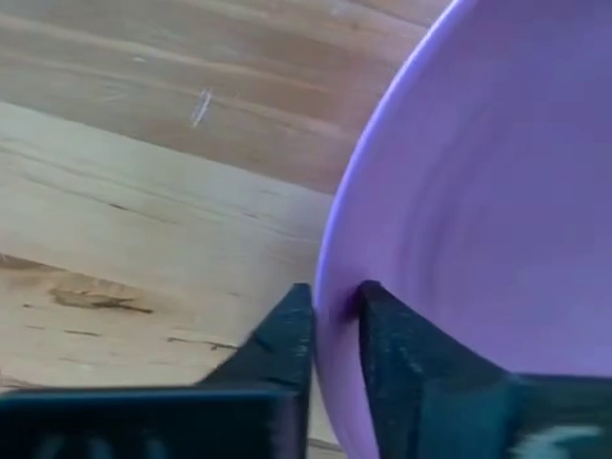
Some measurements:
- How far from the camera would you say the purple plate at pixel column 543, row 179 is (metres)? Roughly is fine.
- roughly 0.10m
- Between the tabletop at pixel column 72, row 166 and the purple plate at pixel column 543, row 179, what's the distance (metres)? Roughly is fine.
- roughly 0.12m
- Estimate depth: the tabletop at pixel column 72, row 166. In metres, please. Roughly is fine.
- roughly 0.11m
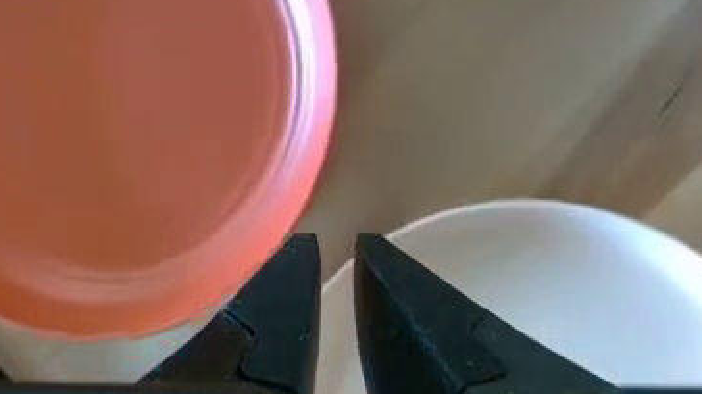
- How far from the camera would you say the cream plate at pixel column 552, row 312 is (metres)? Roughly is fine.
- roughly 0.24m
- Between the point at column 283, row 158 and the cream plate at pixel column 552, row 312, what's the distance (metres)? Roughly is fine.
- roughly 0.11m
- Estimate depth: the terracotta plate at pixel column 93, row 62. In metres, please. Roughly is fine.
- roughly 0.25m
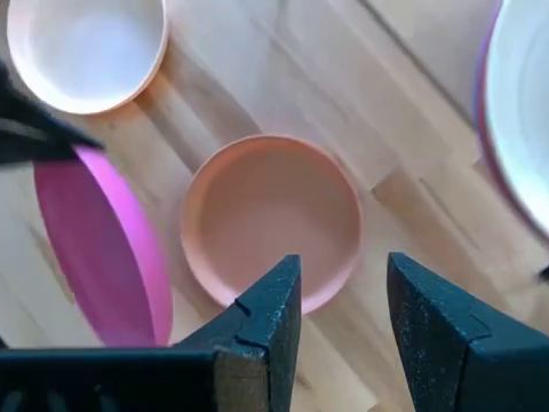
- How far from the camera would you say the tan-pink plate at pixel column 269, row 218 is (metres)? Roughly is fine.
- roughly 0.39m
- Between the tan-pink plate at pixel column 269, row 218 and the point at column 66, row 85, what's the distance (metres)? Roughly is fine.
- roughly 0.27m
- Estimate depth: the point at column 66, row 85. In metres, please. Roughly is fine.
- roughly 0.44m
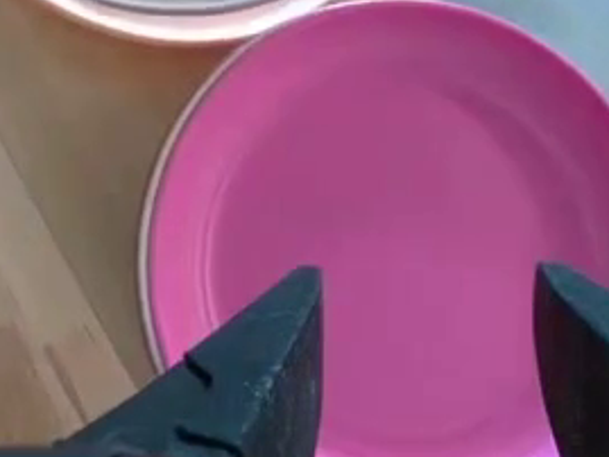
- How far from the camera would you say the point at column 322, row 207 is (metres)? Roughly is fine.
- roughly 0.28m
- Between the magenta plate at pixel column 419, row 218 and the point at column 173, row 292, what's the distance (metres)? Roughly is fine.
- roughly 0.10m
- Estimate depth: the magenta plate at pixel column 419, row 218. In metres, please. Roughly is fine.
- roughly 0.29m
